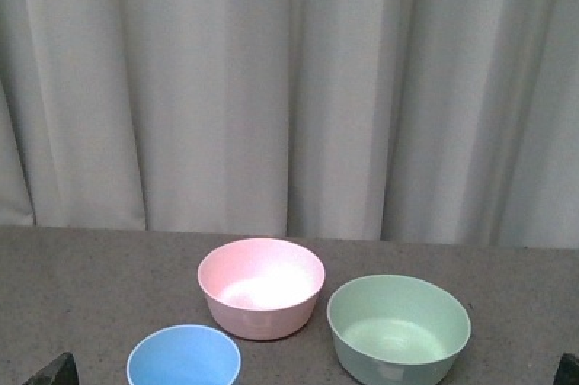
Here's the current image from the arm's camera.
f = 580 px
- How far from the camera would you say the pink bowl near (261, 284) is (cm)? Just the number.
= 60.8
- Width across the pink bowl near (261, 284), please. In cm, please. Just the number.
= 11.4
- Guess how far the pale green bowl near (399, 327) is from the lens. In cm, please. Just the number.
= 54.4
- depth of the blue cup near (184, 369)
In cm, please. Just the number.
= 44.0
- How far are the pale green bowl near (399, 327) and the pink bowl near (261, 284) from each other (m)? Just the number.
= 0.149
